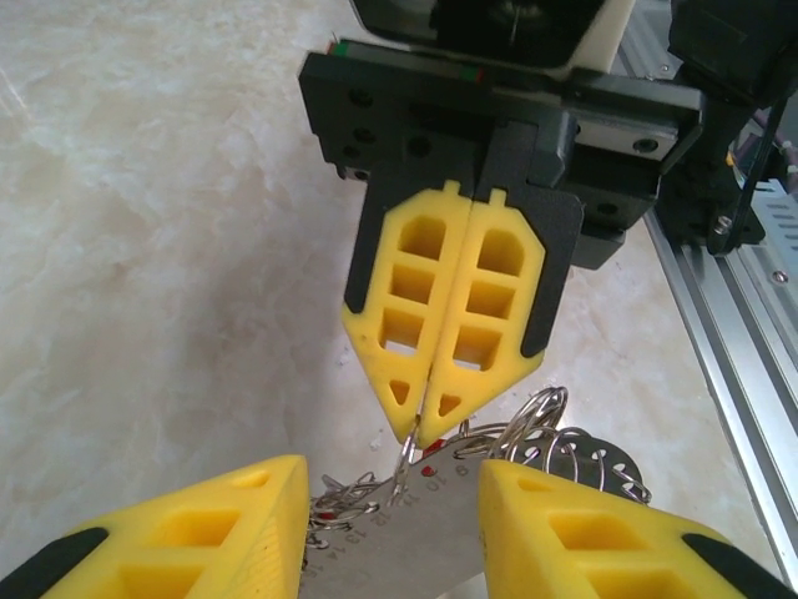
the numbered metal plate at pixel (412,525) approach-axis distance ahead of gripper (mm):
28
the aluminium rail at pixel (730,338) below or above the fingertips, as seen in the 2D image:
above
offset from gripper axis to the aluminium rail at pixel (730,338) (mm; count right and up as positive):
212, -83
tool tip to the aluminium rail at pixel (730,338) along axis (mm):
198
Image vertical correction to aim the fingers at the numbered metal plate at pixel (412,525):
down
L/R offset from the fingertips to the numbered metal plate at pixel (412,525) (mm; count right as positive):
5
